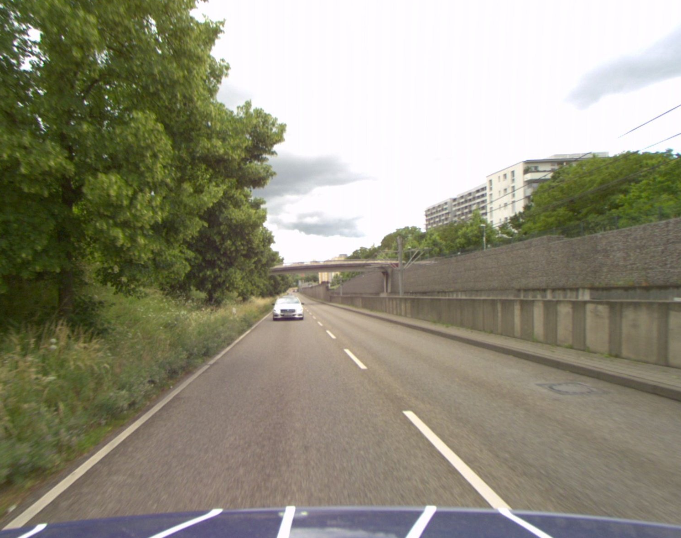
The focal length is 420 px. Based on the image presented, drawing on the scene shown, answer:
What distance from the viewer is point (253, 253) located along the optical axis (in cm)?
2387

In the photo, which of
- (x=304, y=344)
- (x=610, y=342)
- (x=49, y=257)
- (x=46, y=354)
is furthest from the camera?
(x=304, y=344)

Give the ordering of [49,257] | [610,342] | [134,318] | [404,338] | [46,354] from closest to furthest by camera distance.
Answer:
[46,354]
[49,257]
[610,342]
[134,318]
[404,338]

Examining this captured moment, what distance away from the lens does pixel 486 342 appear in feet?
39.4

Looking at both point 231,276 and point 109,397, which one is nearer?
point 109,397

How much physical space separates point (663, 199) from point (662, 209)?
2.01m

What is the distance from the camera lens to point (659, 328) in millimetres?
7176

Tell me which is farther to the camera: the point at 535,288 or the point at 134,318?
the point at 535,288

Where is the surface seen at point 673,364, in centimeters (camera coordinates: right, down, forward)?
(498, 149, 690)

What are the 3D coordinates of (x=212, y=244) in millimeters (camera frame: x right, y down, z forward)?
(-6861, -1282, 21344)

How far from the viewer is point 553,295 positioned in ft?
82.7

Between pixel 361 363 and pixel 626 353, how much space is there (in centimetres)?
497

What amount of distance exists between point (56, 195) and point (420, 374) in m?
8.87

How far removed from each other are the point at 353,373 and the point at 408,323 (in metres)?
10.9

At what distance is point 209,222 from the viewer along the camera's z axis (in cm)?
2162

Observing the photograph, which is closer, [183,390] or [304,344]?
[183,390]

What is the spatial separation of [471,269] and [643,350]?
3084 cm

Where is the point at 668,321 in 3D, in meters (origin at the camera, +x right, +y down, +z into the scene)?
(4.97, 0.84, 7.04)

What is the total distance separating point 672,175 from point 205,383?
140 ft

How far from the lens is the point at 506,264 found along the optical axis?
31.8m

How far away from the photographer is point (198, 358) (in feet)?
33.3

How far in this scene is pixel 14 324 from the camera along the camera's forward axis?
24.0 ft

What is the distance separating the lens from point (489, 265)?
34.4 metres
